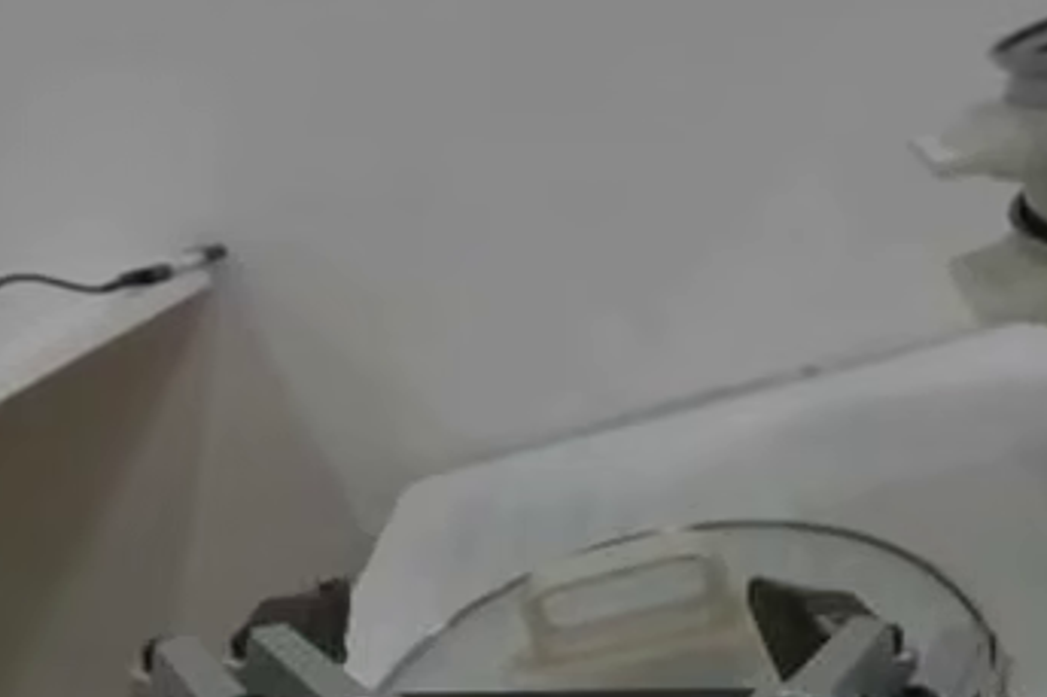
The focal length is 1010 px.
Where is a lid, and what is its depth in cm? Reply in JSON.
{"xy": [628, 616], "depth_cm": 42.2}
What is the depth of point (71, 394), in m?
0.811
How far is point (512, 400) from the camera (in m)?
0.771
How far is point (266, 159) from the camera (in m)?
0.744
